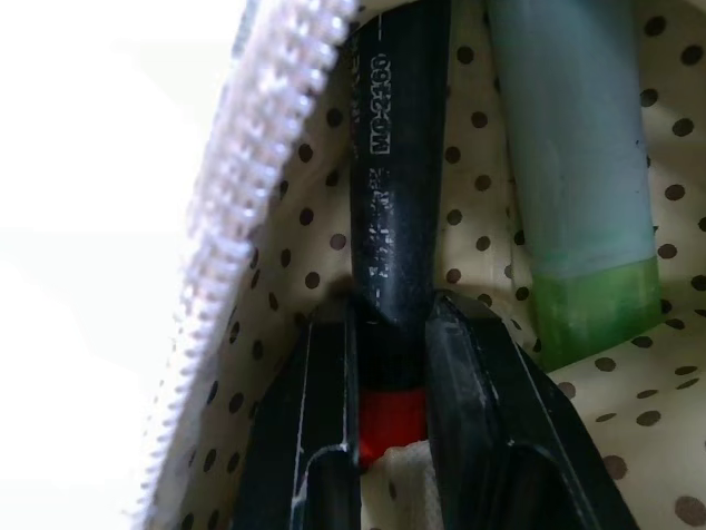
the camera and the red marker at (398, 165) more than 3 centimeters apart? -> Yes
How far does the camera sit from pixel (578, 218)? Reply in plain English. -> Around 9.2 centimeters.
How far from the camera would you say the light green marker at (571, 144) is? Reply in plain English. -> About 8.8 centimeters.
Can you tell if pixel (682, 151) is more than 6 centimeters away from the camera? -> Yes
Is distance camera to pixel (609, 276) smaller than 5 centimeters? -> No
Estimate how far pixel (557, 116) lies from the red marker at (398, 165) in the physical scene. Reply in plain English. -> roughly 3.5 centimeters
